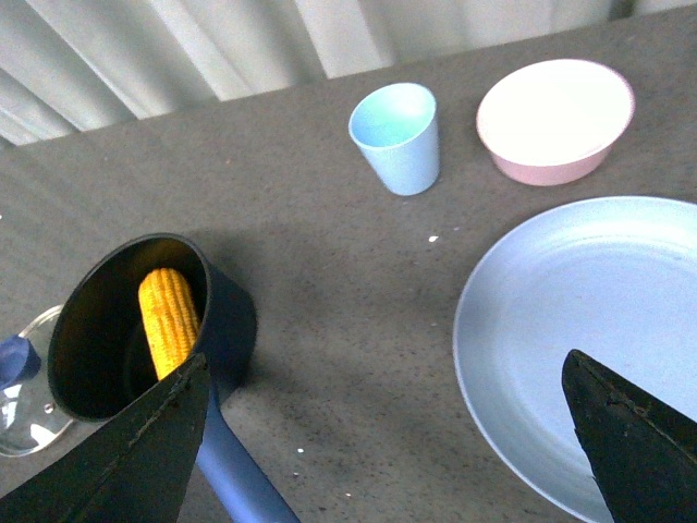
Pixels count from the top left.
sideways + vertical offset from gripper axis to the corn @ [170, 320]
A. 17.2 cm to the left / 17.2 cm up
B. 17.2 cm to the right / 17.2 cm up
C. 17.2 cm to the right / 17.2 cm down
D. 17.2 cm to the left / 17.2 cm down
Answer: D. 17.2 cm to the left / 17.2 cm down
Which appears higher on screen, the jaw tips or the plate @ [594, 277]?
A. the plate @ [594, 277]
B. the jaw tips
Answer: A. the plate @ [594, 277]
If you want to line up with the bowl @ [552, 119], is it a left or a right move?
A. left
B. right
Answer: B. right
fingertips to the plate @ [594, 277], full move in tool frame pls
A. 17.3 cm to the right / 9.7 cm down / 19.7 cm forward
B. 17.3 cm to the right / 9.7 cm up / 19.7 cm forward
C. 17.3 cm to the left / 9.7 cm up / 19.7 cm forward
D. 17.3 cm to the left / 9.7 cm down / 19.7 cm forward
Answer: A. 17.3 cm to the right / 9.7 cm down / 19.7 cm forward
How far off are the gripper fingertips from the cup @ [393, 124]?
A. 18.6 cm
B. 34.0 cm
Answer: B. 34.0 cm
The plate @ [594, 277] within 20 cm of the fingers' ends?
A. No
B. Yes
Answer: A. No
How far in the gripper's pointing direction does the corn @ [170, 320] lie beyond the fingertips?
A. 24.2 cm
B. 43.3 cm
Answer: A. 24.2 cm
